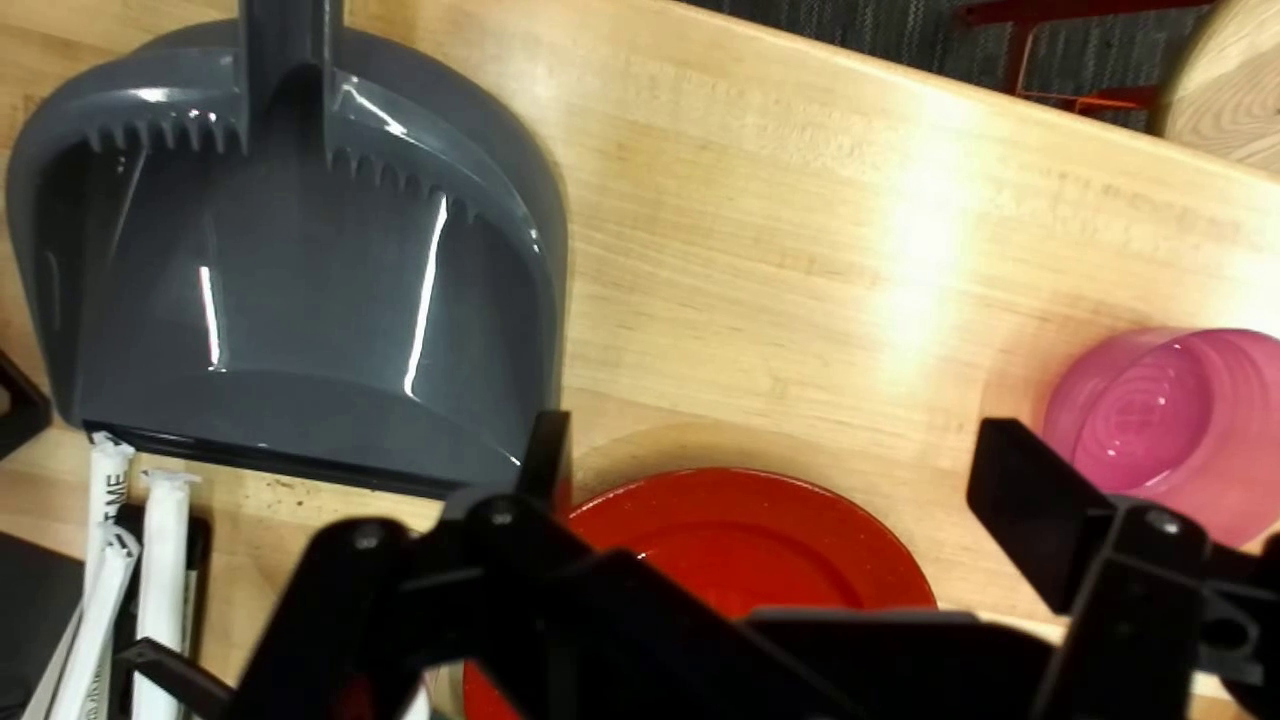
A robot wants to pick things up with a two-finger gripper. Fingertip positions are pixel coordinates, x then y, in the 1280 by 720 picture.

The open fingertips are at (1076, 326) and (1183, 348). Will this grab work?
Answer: No

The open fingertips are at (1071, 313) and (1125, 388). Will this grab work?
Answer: Yes

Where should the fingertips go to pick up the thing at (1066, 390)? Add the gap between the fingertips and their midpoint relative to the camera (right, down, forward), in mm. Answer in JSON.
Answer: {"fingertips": [[1045, 337], [1112, 400]], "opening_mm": 53, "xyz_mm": [222, 5, 371]}

